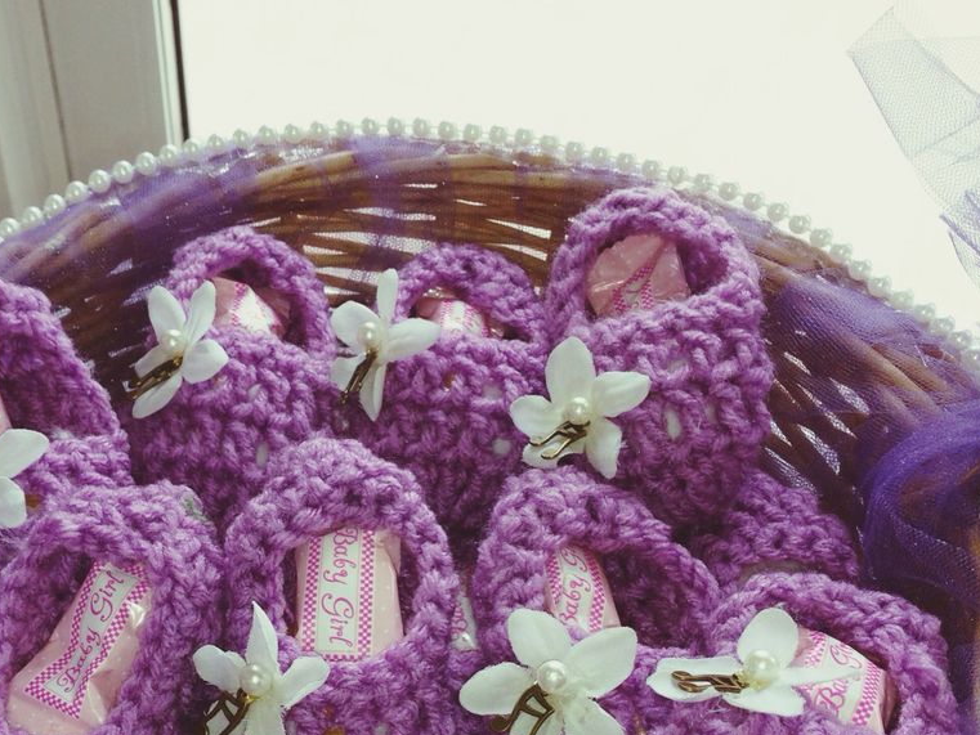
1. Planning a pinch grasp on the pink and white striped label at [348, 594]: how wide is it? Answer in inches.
roughly 0.8 in
